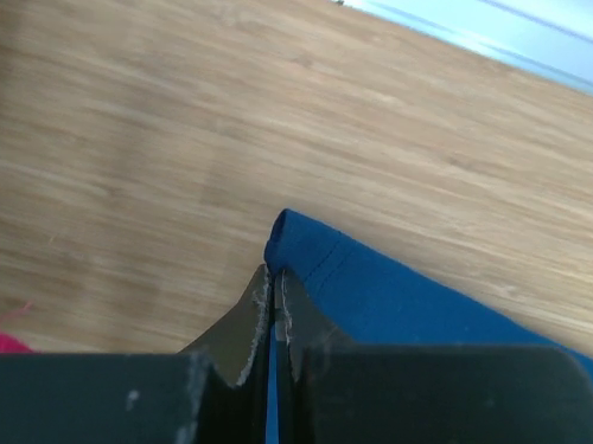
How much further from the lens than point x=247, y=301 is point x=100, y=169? Approx. 6.9 centimetres.
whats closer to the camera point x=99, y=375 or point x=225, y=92 Point x=99, y=375.
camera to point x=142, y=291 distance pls Approx. 18.2 centimetres.
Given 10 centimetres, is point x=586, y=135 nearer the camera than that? No.
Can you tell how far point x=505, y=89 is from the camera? Approx. 21.6 centimetres.
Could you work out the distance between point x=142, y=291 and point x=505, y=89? Approx. 18.4 centimetres.
